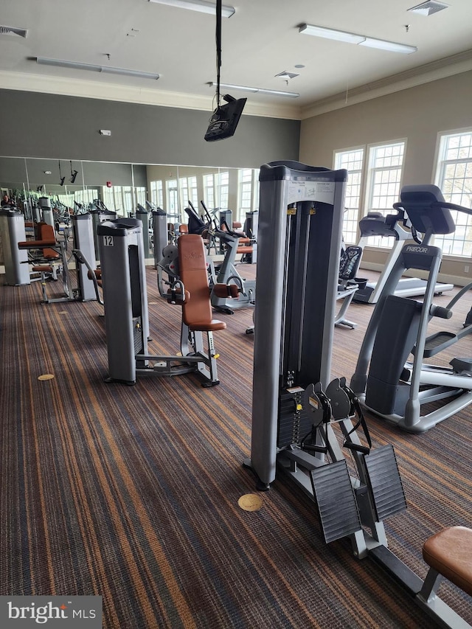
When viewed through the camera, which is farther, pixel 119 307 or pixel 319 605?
pixel 119 307

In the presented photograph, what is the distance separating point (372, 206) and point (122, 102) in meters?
5.87

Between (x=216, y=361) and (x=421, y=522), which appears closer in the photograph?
(x=421, y=522)

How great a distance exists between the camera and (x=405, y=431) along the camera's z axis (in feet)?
8.77

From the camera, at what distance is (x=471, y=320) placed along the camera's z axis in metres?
3.35

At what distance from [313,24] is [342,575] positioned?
6.28m

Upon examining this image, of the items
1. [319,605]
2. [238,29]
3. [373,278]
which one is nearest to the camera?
[319,605]

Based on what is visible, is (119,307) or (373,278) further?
(373,278)

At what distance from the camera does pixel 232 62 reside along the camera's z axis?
6.78 meters

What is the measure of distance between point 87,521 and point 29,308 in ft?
14.4

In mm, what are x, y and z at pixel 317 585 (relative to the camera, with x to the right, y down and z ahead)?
(317, 1054, 1560)

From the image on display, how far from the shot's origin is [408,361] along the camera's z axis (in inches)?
147

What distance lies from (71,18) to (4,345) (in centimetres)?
422

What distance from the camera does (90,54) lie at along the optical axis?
640cm

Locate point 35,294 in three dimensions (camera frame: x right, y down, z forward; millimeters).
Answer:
(-3180, -315, 6336)

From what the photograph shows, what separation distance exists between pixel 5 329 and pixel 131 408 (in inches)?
103

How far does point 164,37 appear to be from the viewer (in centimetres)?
576

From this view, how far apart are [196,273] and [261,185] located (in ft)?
5.31

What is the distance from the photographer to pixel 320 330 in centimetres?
205

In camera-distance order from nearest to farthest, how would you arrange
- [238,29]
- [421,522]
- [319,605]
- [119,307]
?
[319,605] → [421,522] → [119,307] → [238,29]

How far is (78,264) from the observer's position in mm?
5938

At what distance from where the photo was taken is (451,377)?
295cm

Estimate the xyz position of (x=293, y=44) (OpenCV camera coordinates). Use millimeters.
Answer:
(878, -4094, 6074)
